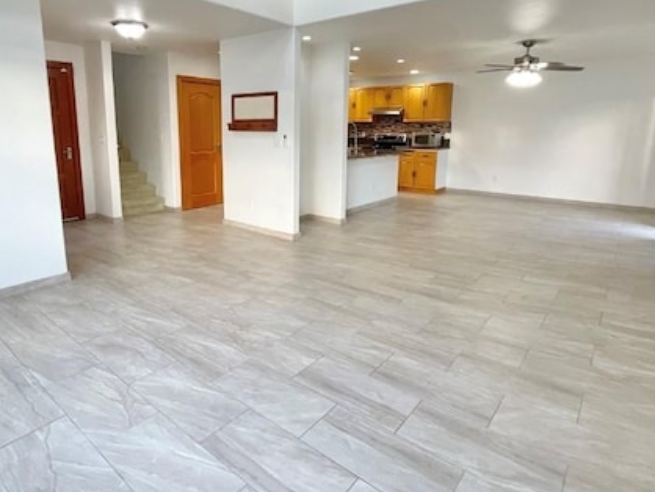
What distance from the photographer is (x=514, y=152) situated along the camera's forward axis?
28.2 ft

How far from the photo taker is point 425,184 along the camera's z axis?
9.21 metres

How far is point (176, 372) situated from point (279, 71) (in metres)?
3.84

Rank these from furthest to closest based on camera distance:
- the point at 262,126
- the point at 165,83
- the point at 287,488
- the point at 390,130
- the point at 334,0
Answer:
1. the point at 390,130
2. the point at 165,83
3. the point at 262,126
4. the point at 334,0
5. the point at 287,488

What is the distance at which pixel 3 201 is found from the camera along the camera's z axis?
121 inches

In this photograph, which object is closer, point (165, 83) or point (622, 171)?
point (165, 83)

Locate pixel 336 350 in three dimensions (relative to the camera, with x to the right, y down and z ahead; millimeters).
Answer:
(34, 680, 2786)

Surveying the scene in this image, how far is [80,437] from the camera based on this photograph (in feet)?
6.25

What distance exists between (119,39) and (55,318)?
4072 millimetres

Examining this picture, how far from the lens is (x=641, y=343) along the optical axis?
3.15 m

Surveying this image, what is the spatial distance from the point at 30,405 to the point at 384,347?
84.4 inches

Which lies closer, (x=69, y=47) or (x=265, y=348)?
(x=265, y=348)

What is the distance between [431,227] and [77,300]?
15.7ft

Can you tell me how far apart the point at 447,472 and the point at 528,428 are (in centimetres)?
58

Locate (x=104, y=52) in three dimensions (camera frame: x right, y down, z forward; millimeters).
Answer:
(-3268, -2825, 5102)

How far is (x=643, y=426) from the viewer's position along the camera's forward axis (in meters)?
2.32

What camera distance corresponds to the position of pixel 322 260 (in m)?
4.51

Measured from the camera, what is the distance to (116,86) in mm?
6955

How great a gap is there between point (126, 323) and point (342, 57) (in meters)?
4.54

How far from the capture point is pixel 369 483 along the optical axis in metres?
1.83

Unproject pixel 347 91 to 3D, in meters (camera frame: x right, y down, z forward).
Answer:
(0.26, -2.33, 5.67)

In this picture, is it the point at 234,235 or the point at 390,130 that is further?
the point at 390,130

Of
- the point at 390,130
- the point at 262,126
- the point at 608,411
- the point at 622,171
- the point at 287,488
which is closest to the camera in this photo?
the point at 287,488
